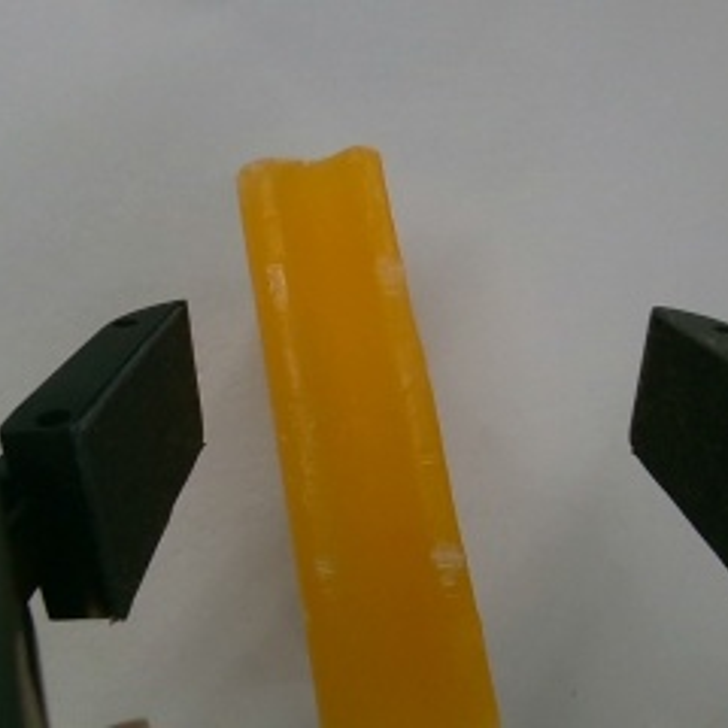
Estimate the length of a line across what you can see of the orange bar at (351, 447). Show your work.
True span ≈ 2.8 cm
Endpoints: (280, 459), (438, 433)
Span in the image = √((438 - 280)² + (459 - 433)²) = 160 px
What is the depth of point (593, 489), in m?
0.182
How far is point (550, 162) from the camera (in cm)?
20.9
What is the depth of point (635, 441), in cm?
11.2
